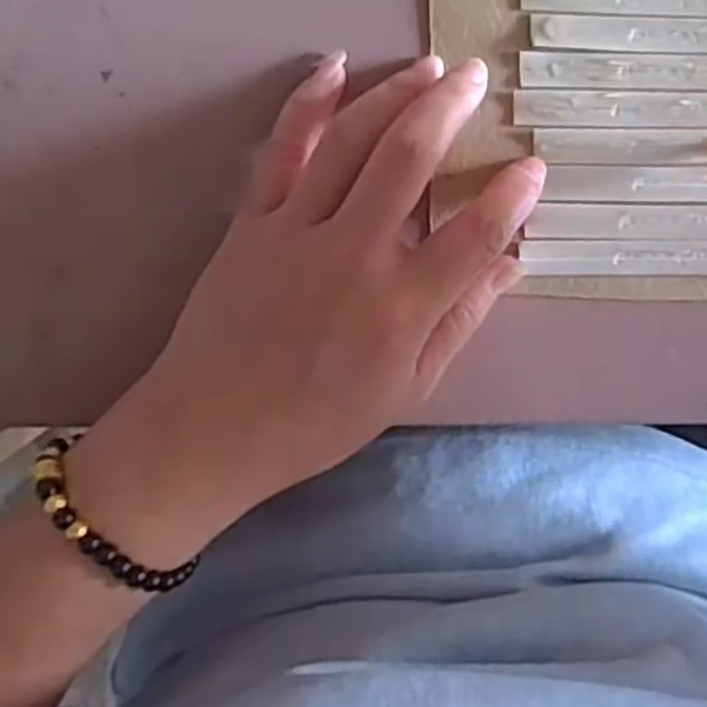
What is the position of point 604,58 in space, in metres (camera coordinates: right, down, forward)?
(0.090, -0.106, 0.270)

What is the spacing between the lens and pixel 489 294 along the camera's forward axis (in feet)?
0.927

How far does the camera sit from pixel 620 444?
348 millimetres

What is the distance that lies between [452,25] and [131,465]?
17.5 centimetres

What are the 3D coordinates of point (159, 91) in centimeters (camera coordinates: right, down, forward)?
(-6.6, -9.3, 28.8)

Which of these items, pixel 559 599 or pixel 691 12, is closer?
pixel 691 12

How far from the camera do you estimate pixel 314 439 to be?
0.891 ft

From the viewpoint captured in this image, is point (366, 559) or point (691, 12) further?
point (366, 559)

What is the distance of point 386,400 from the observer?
272mm

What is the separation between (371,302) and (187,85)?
106mm

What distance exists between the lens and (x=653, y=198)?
0.917 feet

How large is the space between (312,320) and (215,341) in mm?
33

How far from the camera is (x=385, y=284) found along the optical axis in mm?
254

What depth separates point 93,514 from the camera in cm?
27.6

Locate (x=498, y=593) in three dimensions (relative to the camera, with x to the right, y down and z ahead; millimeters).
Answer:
(53, 80, 305)

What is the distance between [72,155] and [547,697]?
0.748ft

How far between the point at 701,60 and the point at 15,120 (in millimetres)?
241

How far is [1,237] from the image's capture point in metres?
0.304

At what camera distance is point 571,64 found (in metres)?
0.272

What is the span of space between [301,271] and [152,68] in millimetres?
96
